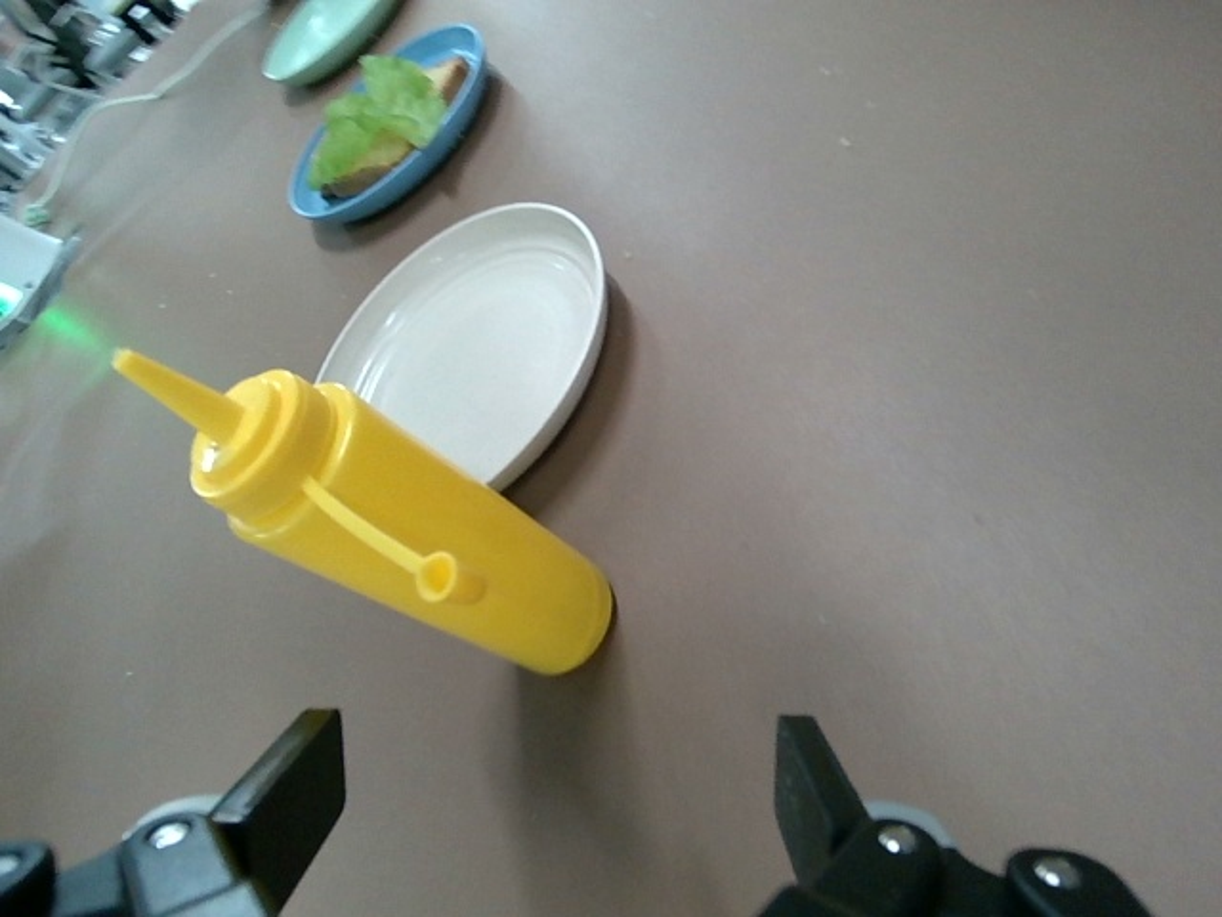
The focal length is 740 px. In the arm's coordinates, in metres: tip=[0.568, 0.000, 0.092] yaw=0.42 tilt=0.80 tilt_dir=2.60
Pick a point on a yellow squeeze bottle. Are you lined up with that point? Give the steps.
Yellow squeeze bottle: at (316, 478)
Spot straight below the gripper: (727, 771)
Offset right in the image: about -0.044 m
Offset up in the image: about 0.056 m
Image right, in the arm's axes = (cos(yaw), sin(yaw)) = (cos(0.42), sin(0.42)) = (0.913, 0.408)
Image up, in the arm's axes = (-sin(yaw), cos(yaw)) = (-0.408, 0.913)
Move = offset right * image right + offset up * image up = -0.044 * (0.913, 0.408) + 0.056 * (-0.408, 0.913) = (-0.063, 0.033) m
Target = tip + move = (0.568, 0.000) + (-0.063, 0.033) = (0.505, 0.033) m
Distance to move = sqrt((-0.063)^2 + 0.033^2) = 0.071 m
Lined up (within 0.02 m)? 0.071 >= 0.02, so no
